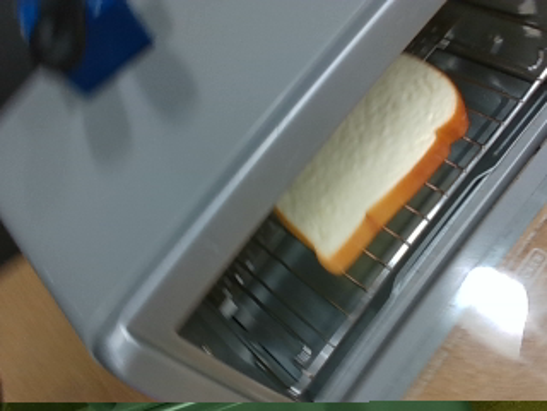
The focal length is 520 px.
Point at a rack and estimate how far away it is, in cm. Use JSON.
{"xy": [274, 319], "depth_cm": 37.9}
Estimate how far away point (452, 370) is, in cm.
32.6
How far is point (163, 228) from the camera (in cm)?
22.9
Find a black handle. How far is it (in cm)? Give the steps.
Position in the image: (57, 38)
Opposite edges: (31, 35), (84, 35)
Size in pixels = 84 - 31 = 53 px
Physical size: about 2.2 cm
Distance from the camera = focal length * physical size / size in pixels = 520 * 2.2 / 53 = 21.6 cm
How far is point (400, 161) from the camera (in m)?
0.300
